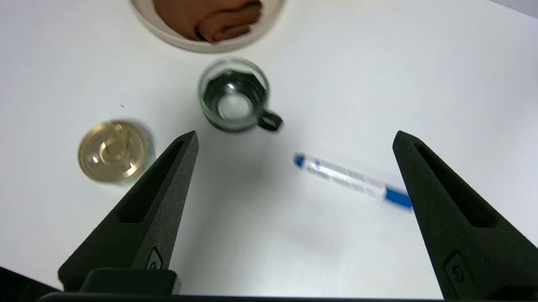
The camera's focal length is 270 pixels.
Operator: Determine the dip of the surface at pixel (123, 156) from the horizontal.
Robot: 1°
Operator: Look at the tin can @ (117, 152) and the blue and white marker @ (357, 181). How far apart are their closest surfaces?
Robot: 0.16 metres
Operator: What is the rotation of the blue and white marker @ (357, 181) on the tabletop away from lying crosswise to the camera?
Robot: 20°
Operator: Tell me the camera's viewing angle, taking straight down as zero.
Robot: 19°
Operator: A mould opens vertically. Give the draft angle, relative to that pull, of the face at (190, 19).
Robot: 68°
